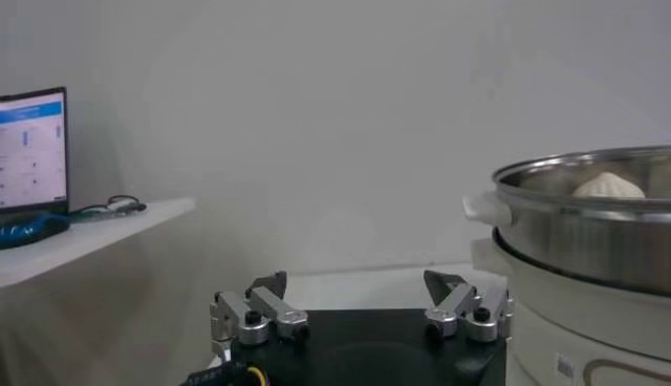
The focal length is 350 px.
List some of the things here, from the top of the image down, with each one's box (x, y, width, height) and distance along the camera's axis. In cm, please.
1. stainless steel steamer basket: [463, 146, 208, 150], 32.0 cm
2. white electric steamer pot: [463, 147, 208, 239], 28.3 cm
3. white steamed bun: [572, 172, 73, 26], 41.6 cm

